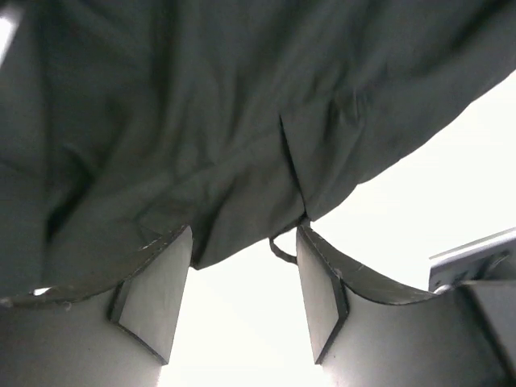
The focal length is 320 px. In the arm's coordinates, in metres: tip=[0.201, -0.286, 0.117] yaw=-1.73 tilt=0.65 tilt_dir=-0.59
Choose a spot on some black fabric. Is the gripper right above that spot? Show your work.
Black fabric: at (230, 118)
Spot straight below the gripper: (210, 178)
Error right in the picture ≈ 0.017 m
Error up in the picture ≈ 0.046 m
Picture right, in the arm's axes = (cos(yaw), sin(yaw)) = (cos(-1.73), sin(-1.73)) = (-0.159, -0.987)
Picture up, in the arm's axes = (-sin(yaw), cos(yaw)) = (0.987, -0.159)
Move = error right × picture right + error up × picture up = 0.017 × (-0.159, -0.987) + 0.046 × (0.987, -0.159) = (0.043, -0.024) m
New position = tip + move = (0.201, -0.286) + (0.043, -0.024) = (0.244, -0.310) m
Distance to move = √(0.043² + (-0.024)²) = 0.049 m
Lined up (within 0.02 m)? 0.049 ≥ 0.02, so no
